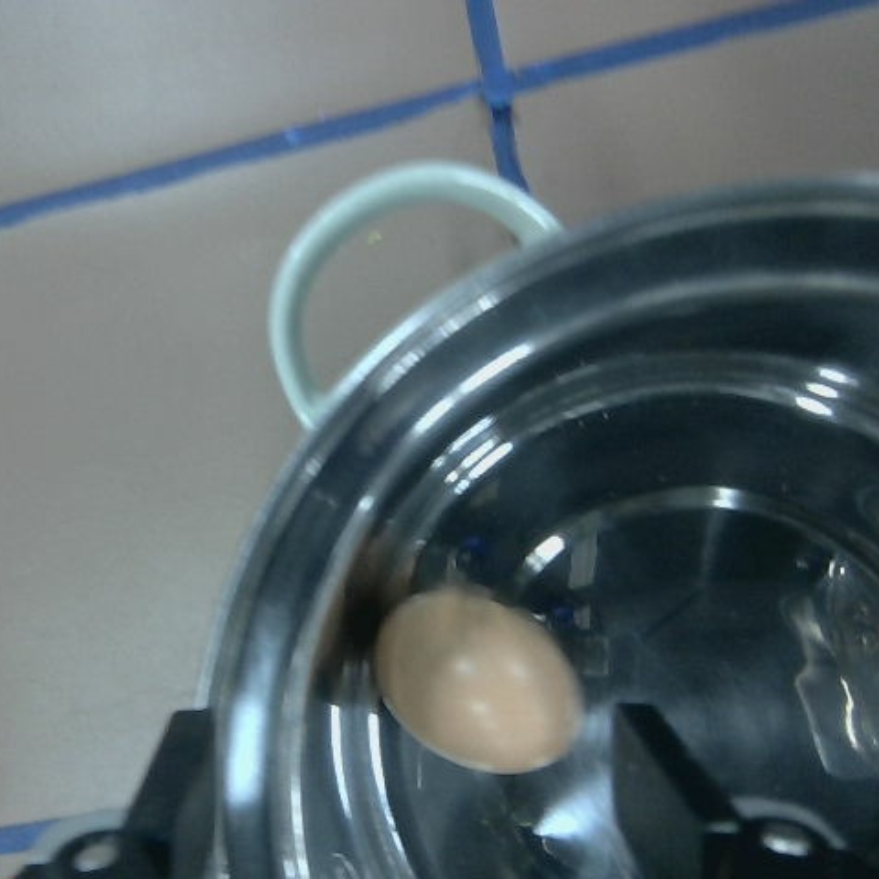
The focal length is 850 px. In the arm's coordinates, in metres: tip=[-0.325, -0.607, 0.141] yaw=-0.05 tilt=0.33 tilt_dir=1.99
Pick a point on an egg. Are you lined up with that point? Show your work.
Egg: pixel (475, 678)
Going straight down, the gripper lands at: (431, 705)
Gap right in the image ≈ 0.012 m
Gap up in the image ≈ 0.007 m
Image right, in the arm's axes = (cos(yaw), sin(yaw)) = (cos(-0.05), sin(-0.05)) = (0.999, -0.050)
Image up, in the arm's axes = (-sin(yaw), cos(yaw)) = (0.050, 0.999)
Move = gap right × image right + gap up × image up = 0.012 × (0.999, -0.050) + 0.007 × (0.050, 0.999) = (0.012, 0.006) m
Goal = tip + move = (-0.325, -0.607) + (0.012, 0.006) = (-0.313, -0.601) m
Length of the move = √(0.012² + 0.006²) = 0.013 m
Lined up (within 0.02 m)? 0.013 < 0.02, so yes
